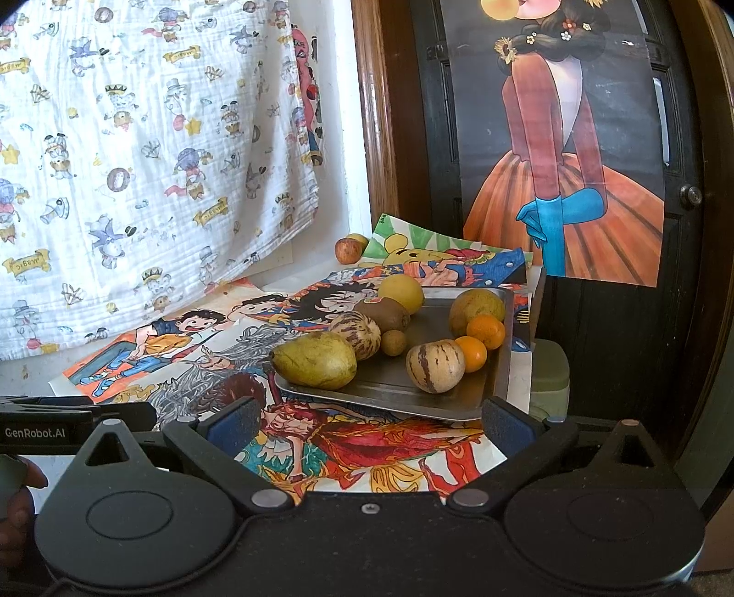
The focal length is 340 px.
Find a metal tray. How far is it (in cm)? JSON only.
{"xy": [380, 384], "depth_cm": 30.4}
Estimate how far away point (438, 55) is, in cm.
77.8
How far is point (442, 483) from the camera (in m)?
0.18
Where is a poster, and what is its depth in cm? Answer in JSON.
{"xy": [562, 148], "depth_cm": 72.5}
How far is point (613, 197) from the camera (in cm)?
70.0
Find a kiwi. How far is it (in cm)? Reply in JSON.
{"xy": [386, 312], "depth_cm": 36.3}
